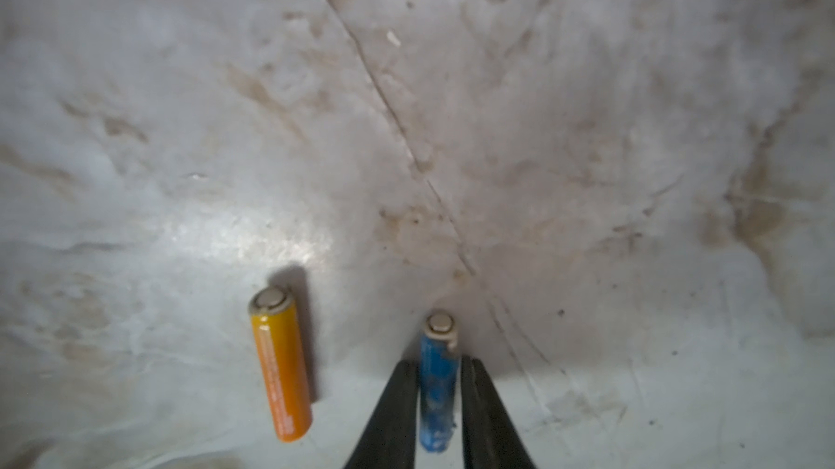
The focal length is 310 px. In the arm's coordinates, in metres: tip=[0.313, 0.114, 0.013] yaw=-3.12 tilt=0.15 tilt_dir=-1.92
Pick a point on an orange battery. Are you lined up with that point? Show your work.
Orange battery: pixel (271, 307)
Where the gripper would land: (442, 376)
Offset right in the image ≈ -0.042 m
Offset up in the image ≈ 0.030 m
Image right, in the arm's axes = (cos(yaw), sin(yaw)) = (cos(-3.12), sin(-3.12)) = (-1.000, -0.022)
Image up, in the arm's axes = (-sin(yaw), cos(yaw)) = (0.022, -1.000)
Move = offset right · image right + offset up · image up = -0.042 · (-1.000, -0.022) + 0.030 · (0.022, -1.000) = (0.043, -0.029) m
Target = tip + move = (0.313, 0.114) + (0.043, -0.029) = (0.356, 0.085) m
Distance to move = √(0.043² + (-0.029)²) = 0.052 m
Lined up (within 0.02 m)? 0.052 ≥ 0.02, so no
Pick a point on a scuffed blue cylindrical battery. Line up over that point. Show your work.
Scuffed blue cylindrical battery: pixel (439, 363)
Where the gripper would land: (442, 376)
Offset right in the image ≈ -0.002 m
Offset up in the image ≈ 0.012 m
Image right, in the arm's axes = (cos(yaw), sin(yaw)) = (cos(-3.12), sin(-3.12)) = (-1.000, -0.022)
Image up, in the arm's axes = (-sin(yaw), cos(yaw)) = (0.022, -1.000)
Move = offset right · image right + offset up · image up = -0.002 · (-1.000, -0.022) + 0.012 · (0.022, -1.000) = (0.002, -0.012) m
Target = tip + move = (0.313, 0.114) + (0.002, -0.012) = (0.315, 0.102) m
Distance to move = √(0.002² + (-0.012)²) = 0.012 m
Lined up already (within 0.02 m)? 0.012 < 0.02, so yes
